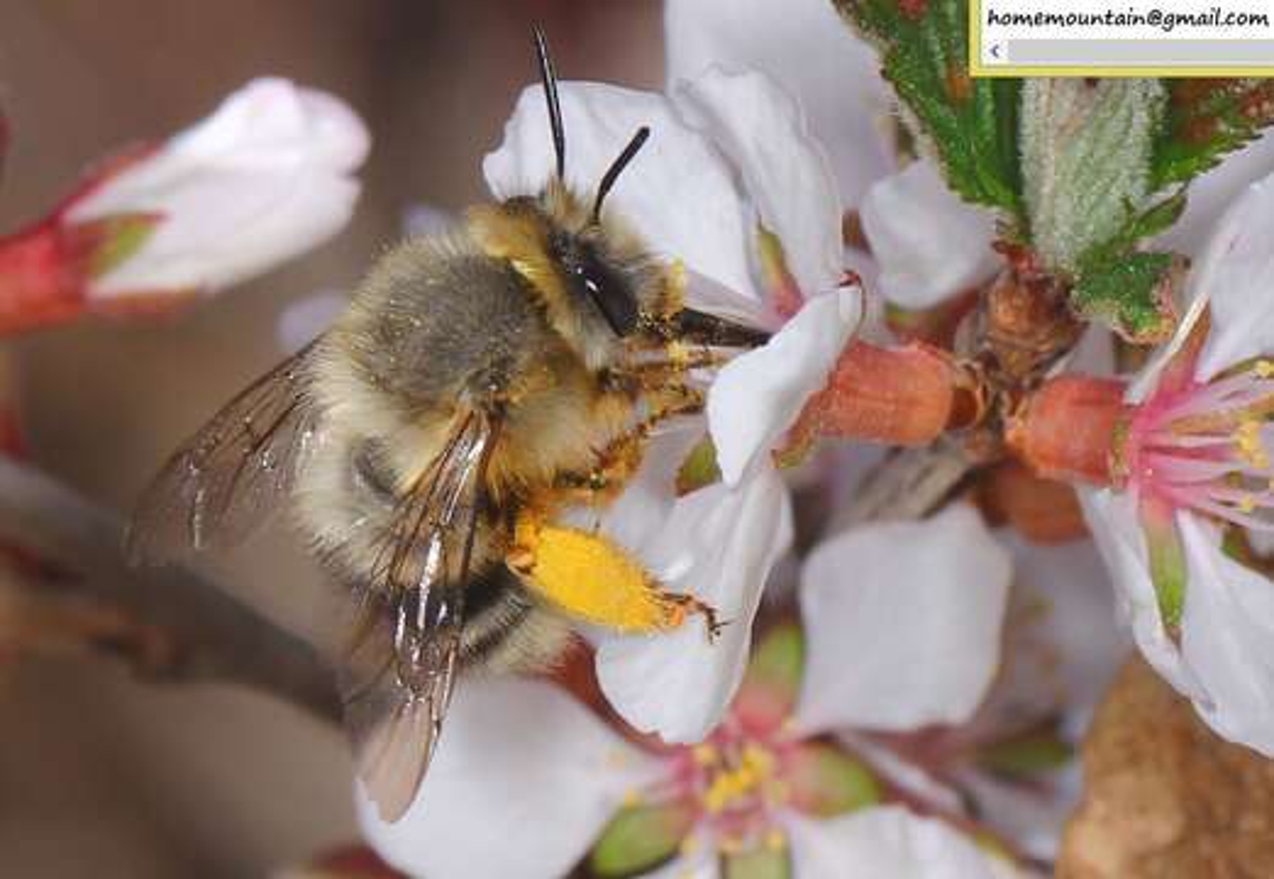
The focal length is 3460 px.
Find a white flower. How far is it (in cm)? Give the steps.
Position in the image: (748, 272)
Opposite edges: (704, 76), (713, 721)
Apparent span = √((713 - 704)² + (721 - 76)²) = 645 px
Physical span ≈ 1.5 cm
Depth = focal length × physical span / apparent span = 3460 × 1.5 / 645 = 8.0 cm
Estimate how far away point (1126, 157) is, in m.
0.08
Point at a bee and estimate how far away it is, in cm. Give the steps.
Position in the image: (460, 455)
Opposite edges: (342, 697), (643, 133)
Apparent span = √((643 - 342)² + (697 - 133)²) = 639 px
Physical span ≈ 1.4 cm
Depth = focal length × physical span / apparent span = 3460 × 1.4 / 639 = 7.6 cm
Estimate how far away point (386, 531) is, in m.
0.08
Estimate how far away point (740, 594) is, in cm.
7.8
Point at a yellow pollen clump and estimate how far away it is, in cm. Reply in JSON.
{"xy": [594, 579], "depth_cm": 8.1}
